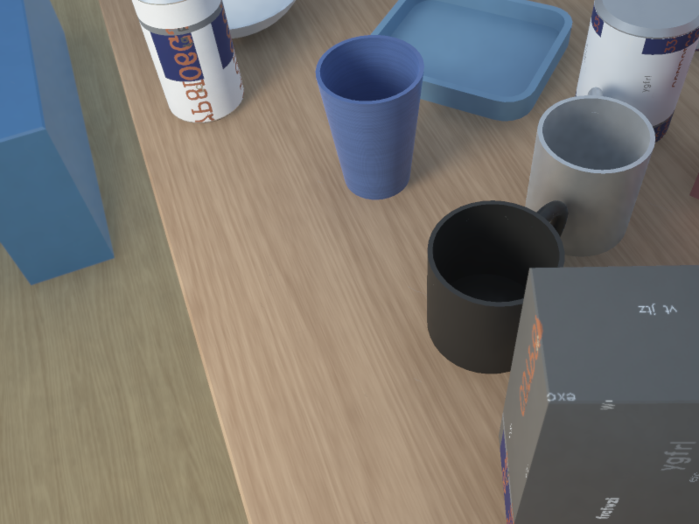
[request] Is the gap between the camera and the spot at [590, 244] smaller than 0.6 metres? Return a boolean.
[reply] true
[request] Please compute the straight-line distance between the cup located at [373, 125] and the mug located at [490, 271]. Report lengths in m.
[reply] approx. 0.127 metres
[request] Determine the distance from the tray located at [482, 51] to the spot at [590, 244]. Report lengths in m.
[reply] approx. 0.236 metres
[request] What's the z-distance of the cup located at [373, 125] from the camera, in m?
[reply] approx. 0.496 metres
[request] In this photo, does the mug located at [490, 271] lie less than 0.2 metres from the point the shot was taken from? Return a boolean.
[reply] false
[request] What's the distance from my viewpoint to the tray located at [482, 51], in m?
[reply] approx. 0.660 metres
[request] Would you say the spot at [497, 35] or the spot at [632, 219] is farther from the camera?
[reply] the spot at [497, 35]
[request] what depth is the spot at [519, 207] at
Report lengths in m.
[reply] approx. 0.452 metres
